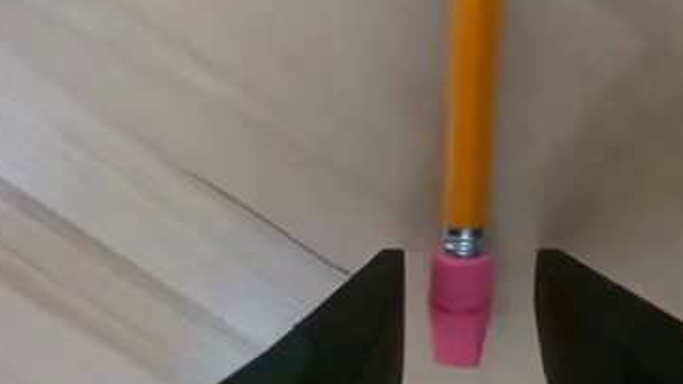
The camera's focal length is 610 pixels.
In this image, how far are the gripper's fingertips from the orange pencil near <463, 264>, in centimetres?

About 0.5 centimetres

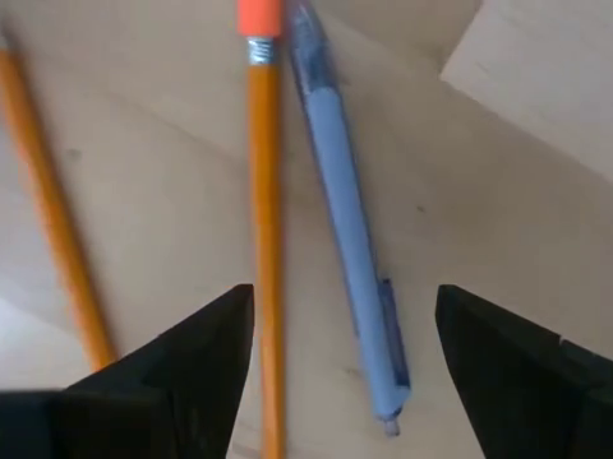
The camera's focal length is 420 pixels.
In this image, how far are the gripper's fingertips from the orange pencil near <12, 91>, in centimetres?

About 11.7 centimetres

